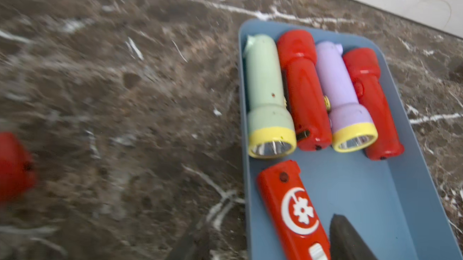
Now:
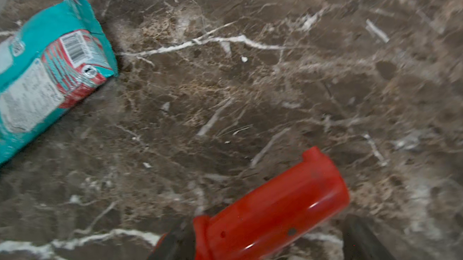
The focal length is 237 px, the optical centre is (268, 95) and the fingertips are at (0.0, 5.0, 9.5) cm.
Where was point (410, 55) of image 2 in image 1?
[154, 72]
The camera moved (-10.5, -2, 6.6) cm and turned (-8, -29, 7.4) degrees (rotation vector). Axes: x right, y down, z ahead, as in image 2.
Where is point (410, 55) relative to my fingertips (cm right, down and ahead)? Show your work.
Match in image 1: (154, 72)
Lens distortion: small
Corrected for the turn = (154, 72) rotated by (8, 29, -7.4) degrees = (277, 48)
Parallax in x = 277 - 410 = -133 px
Pixels from centre = 277 - 268 = 9 px
Depth = (focal length · move right - pixels from centre · move ahead) / parallax = (237 · (-10.5) - 9 · 6.6) / (-133) = (-2488.5 - 59.4) / (-133) = -2547.9 / (-133) = 19.2 cm
Right of the camera = (x - centre x) · depth / focal length = (410 - 268) · 19.2 / 237 = 11.5 cm
Down from the camera = (y - centre y) · depth / focal length = (55 - 95) · 19.2 / 237 = -3.2 cm
From the fingertips = (right, down, depth) - fingertips = (11.5, -3.2, 19.2) - (0.0, 5.0, 9.5) = (11.5, -8.2, 9.7) cm
Between the fingers? no
